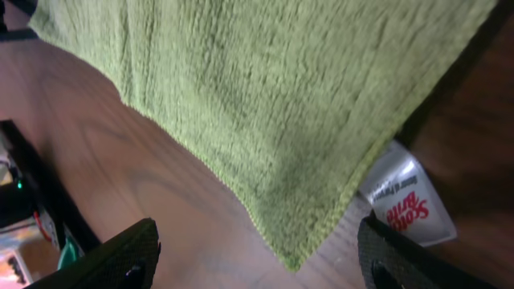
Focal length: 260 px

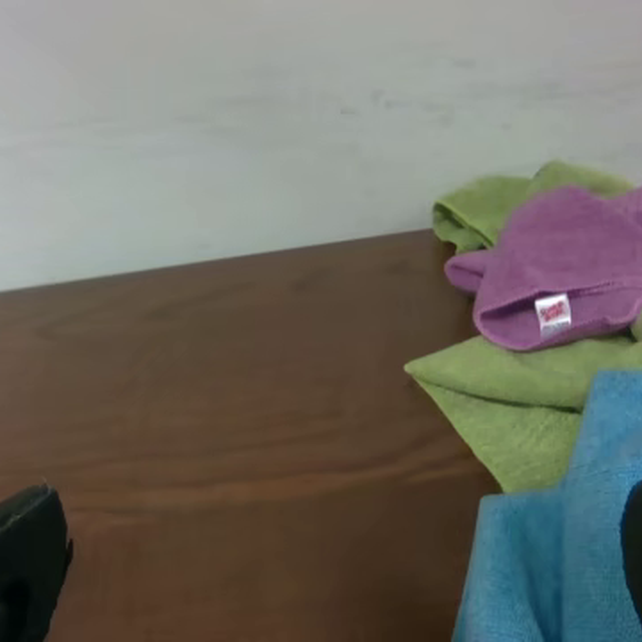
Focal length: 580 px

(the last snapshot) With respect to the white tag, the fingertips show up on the left side of the frame.
